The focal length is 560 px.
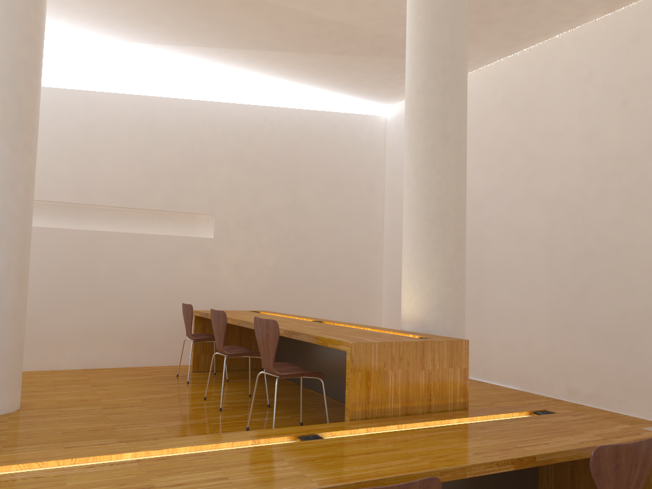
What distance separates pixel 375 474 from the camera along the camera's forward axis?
6.52 ft

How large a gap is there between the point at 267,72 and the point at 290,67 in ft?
1.12

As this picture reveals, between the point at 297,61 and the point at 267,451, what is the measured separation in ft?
14.9

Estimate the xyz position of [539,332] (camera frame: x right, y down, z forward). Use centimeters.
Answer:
(187, 77, 495)

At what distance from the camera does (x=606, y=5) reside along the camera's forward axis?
438 centimetres

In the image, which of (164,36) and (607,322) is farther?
(164,36)

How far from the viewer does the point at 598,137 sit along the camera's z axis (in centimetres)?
453

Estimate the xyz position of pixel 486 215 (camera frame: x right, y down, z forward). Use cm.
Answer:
(160, -29, 563)

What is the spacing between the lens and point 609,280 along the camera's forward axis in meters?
4.38

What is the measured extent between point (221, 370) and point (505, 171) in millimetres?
3420

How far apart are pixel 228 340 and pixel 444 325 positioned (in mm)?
2781

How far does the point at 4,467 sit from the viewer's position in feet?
6.47

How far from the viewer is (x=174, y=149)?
20.1ft

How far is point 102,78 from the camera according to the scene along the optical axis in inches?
233

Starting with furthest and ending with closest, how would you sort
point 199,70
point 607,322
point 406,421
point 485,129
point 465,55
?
point 199,70 > point 485,129 > point 607,322 > point 465,55 > point 406,421

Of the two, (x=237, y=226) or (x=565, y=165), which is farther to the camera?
(x=237, y=226)

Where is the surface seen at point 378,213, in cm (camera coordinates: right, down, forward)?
(68, -40, 726)

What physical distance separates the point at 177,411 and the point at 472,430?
2.12 metres

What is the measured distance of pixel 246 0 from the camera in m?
4.68

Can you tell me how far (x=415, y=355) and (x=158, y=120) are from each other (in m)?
4.27

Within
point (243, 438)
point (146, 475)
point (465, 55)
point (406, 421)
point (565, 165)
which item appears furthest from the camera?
point (565, 165)

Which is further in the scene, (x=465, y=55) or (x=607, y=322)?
(x=607, y=322)

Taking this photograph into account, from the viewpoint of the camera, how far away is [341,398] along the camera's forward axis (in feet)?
14.3
